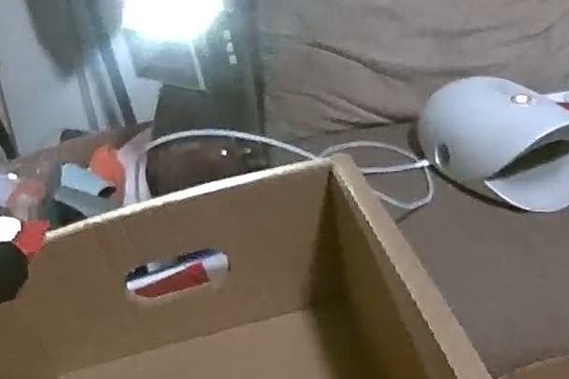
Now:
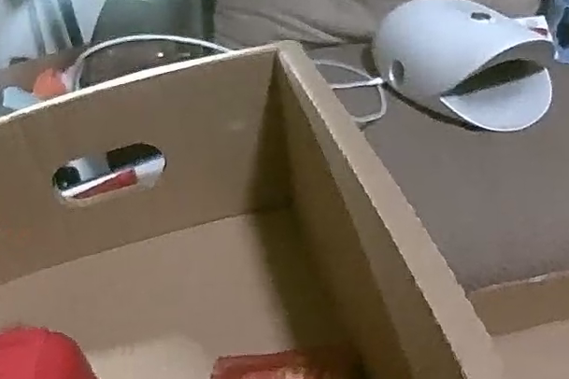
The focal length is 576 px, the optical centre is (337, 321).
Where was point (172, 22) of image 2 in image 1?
[228, 112]
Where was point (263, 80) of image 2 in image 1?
[318, 192]
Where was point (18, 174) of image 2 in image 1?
[96, 277]
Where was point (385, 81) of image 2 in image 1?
[431, 164]
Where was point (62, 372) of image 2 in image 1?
out of view
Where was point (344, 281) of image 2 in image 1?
out of view
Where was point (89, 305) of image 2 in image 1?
out of view
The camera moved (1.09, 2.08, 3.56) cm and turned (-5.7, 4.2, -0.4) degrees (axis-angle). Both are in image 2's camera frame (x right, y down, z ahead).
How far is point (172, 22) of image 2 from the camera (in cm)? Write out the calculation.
In image 1: (228, 112)
Lens distortion: too large to triangulate
Estimated depth ~ 45.0 cm
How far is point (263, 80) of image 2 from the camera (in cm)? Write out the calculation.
In image 1: (318, 192)
Lens distortion: too large to triangulate
Estimated depth ~ 29.8 cm
